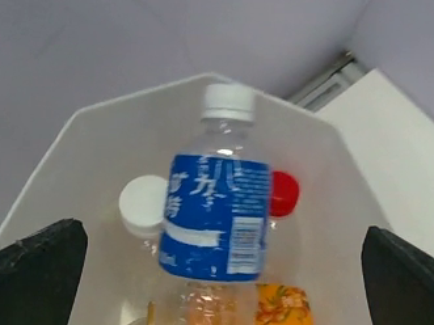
Relative to my fingertips, how far to the side is the red cap at (282, 194)? (in cm)
Answer:
right 3
Left or right: where is the white cap at (141, 202) relative to the jaws?
Answer:
left
What distance is the blue-labelled bottle at (214, 217) from the camera at? (in cm)
Answer:
27
What distance along the pointing axis separates the jaws from the white cap at (141, 202)? (in cm)
Answer:
12
How far in the gripper's pointing direction does the red cap at (282, 194) lie beyond the fingertips? (in cm)
Answer:
15
